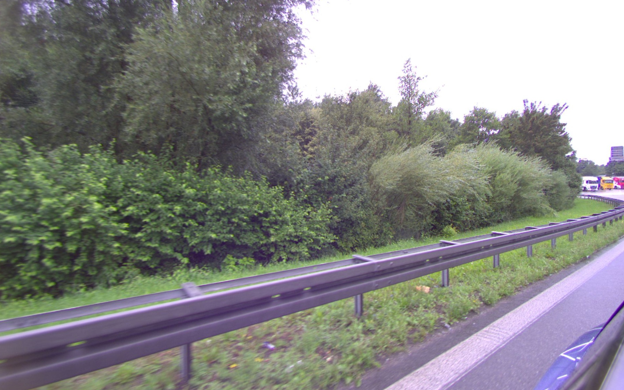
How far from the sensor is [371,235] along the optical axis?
11.7m

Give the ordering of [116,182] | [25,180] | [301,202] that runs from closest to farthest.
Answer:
[25,180]
[116,182]
[301,202]

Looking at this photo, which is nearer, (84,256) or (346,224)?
(84,256)

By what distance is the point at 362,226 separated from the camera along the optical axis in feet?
36.8

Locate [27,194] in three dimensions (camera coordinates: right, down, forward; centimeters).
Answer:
(-474, 0, 541)

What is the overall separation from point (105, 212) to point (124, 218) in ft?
1.25

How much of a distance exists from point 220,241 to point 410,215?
24.6ft

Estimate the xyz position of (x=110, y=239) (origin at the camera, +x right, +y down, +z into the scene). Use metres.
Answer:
(-3.81, 0.82, 6.16)

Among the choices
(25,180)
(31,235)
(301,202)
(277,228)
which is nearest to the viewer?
(31,235)

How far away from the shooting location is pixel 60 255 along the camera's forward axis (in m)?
5.95

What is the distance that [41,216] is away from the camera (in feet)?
18.1

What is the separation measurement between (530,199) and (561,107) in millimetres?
12377

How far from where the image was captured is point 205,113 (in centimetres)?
755

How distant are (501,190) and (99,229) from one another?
62.1 ft

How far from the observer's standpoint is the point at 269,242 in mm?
8957

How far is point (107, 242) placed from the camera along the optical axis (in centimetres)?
617

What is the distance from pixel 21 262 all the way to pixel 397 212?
11163mm

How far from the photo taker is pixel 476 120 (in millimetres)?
34029

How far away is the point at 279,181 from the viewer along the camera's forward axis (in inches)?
404

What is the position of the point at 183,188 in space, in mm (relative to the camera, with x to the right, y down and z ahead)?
(-2861, -128, 7261)

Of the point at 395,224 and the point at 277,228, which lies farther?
the point at 395,224

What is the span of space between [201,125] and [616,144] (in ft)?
224

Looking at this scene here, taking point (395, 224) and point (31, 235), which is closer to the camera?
point (31, 235)
